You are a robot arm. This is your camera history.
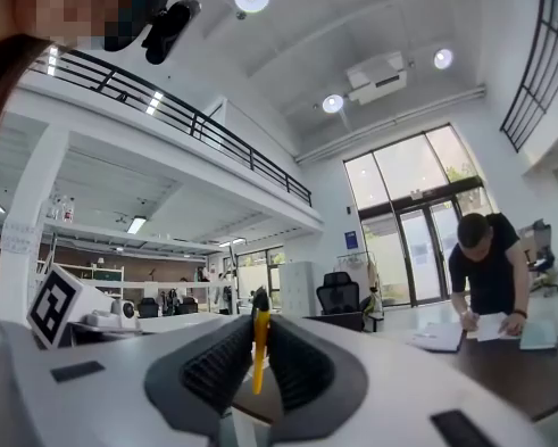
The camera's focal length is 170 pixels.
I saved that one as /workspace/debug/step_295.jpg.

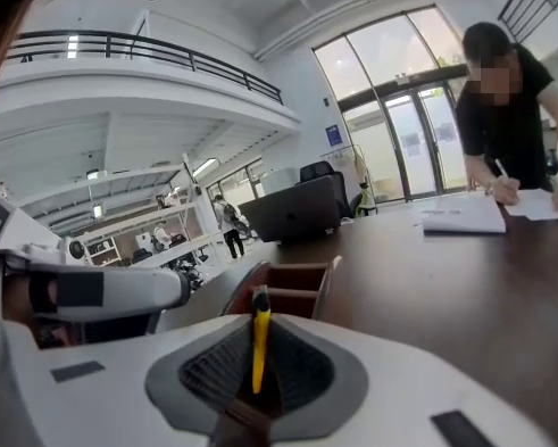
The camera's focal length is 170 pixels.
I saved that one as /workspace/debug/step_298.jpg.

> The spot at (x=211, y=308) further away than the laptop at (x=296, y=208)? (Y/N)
N
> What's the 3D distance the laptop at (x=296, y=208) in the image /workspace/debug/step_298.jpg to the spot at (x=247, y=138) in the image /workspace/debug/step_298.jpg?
about 411 centimetres
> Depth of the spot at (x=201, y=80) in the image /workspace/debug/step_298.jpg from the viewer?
about 162 centimetres
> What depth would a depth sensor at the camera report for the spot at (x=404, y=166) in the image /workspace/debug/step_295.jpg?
about 406 centimetres
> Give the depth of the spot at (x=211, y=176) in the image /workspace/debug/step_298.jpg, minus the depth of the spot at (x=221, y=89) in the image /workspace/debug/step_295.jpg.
255 centimetres
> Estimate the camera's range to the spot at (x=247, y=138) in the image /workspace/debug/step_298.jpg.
about 398 centimetres
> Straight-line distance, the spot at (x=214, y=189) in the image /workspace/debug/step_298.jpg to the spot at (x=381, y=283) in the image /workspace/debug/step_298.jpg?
about 649 centimetres
